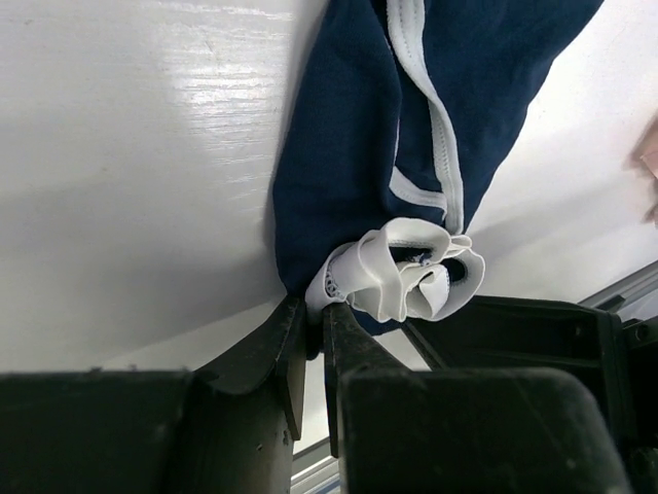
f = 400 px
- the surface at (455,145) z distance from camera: 132 mm.
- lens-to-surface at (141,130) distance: 89 mm.
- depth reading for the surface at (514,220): 220 mm.
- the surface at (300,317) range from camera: 114 mm.
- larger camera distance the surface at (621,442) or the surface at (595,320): The surface at (595,320).
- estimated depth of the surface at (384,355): 85 mm.
